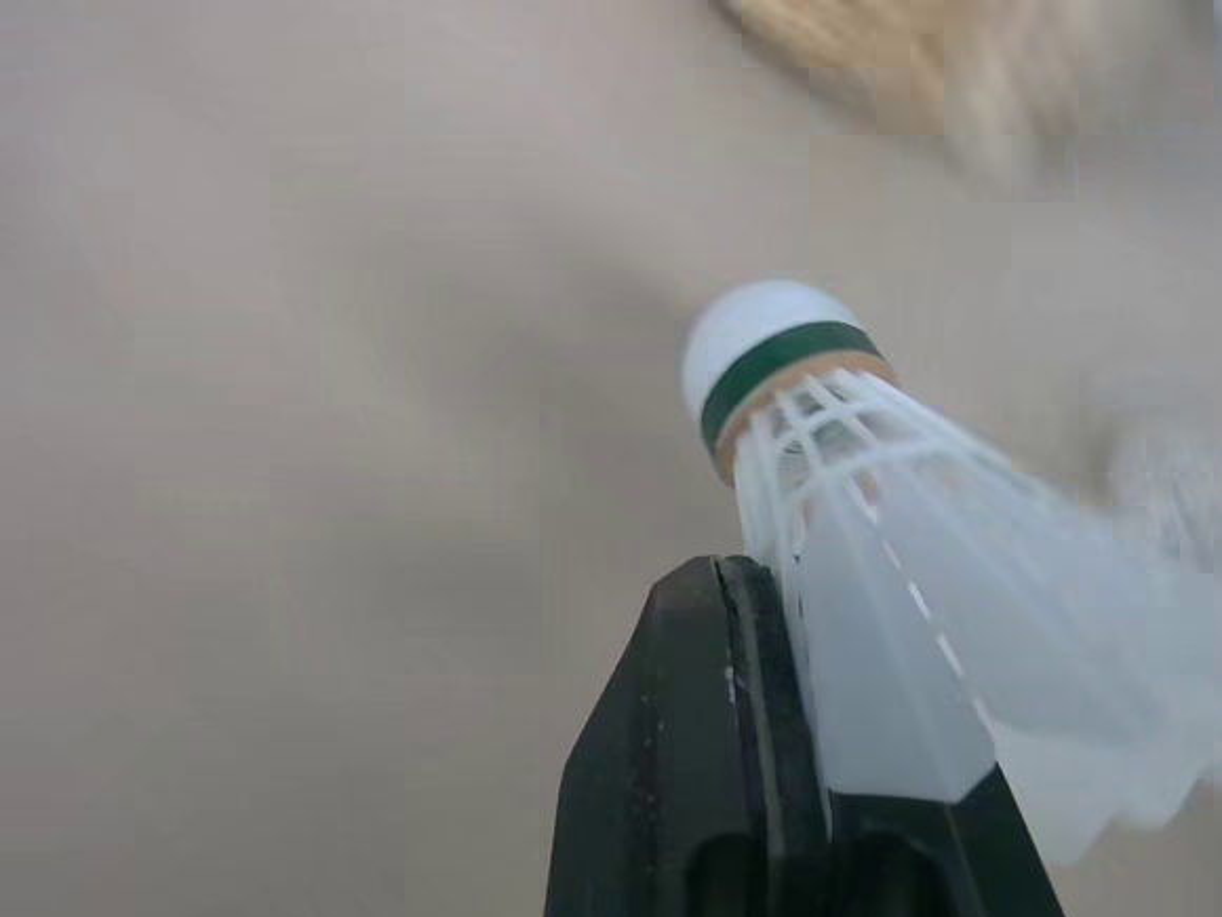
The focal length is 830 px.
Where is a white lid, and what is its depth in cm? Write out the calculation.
Pixel: (751, 315)
Edge pixels: (683, 375), (823, 293)
Size in pixels = sqrt((823 - 683)**2 + (375 - 293)**2) = 162 px
Actual size ~ 2.1 cm
Depth = focal length * actual size / size in pixels = 830 * 2.1 / 162 = 10.8 cm
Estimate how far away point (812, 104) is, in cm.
32.1
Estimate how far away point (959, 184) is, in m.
0.316
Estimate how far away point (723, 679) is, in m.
0.064
